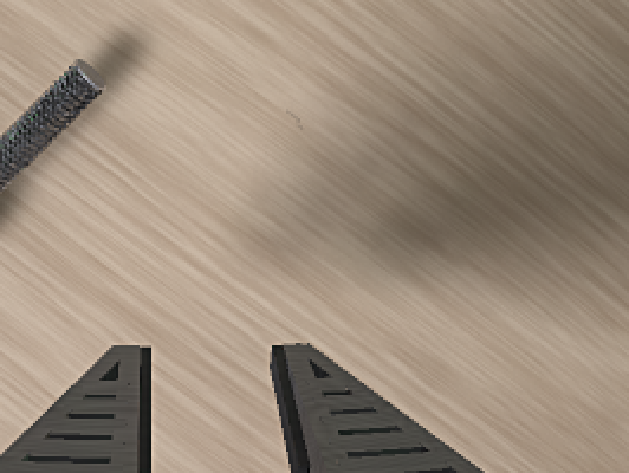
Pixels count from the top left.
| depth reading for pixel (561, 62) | 13.6 centimeters |
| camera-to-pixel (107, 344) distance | 15.3 centimeters |
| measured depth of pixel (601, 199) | 14.2 centimeters |
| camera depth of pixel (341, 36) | 13.7 centimeters |
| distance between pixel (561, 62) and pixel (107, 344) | 10.6 centimeters |
